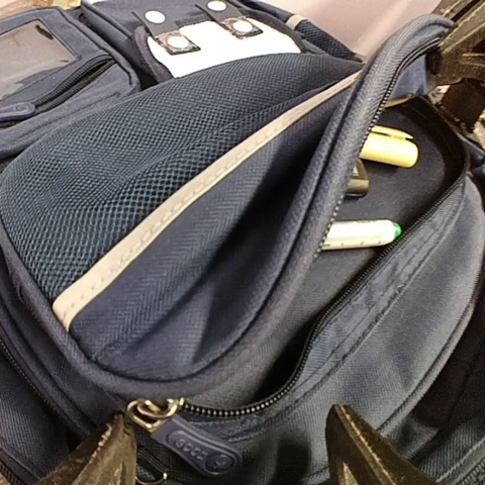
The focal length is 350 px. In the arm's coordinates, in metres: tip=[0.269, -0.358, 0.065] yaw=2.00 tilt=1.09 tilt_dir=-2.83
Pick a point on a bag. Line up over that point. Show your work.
Bag: pixel (128, 234)
Spot straight below the gripper: (225, 431)
Error right in the image ~ -0.035 m
Error up in the image ~ 0.050 m
Image right, in the arm's axes = (cos(yaw), sin(yaw)) = (cos(2.00), sin(2.00)) = (-0.416, 0.909)
Image up, in the arm's axes = (-sin(yaw), cos(yaw)) = (-0.909, -0.416)
Move = error right * image right + error up * image up = -0.035 * (-0.416, 0.909) + 0.050 * (-0.909, -0.416) = (-0.031, -0.053) m
New position = tip + move = (0.269, -0.358) + (-0.031, -0.053) = (0.238, -0.411) m
Distance to move = sqrt((-0.031)**2 + (-0.053)**2) = 0.061 m
Already lined up (within 0.02 m)? 0.061 >= 0.02, so no
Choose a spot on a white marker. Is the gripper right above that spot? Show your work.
White marker: pixel (351, 234)
Spot straight below the gripper: (225, 431)
Error right in the image ~ 0.052 m
Error up in the image ~ 0.075 m
Image right, in the arm's axes = (cos(yaw), sin(yaw)) = (cos(2.00), sin(2.00)) = (-0.416, 0.909)
Image up, in the arm's axes = (-sin(yaw), cos(yaw)) = (-0.909, -0.416)
Move = error right * image right + error up * image up = 0.052 * (-0.416, 0.909) + 0.075 * (-0.909, -0.416) = (-0.090, 0.016) m
New position = tip + move = (0.269, -0.358) + (-0.090, 0.016) = (0.179, -0.342) m
Distance to move = sqrt((-0.090)**2 + 0.016**2) = 0.091 m
Lined up (within 0.02 m)? 0.091 >= 0.02, so no
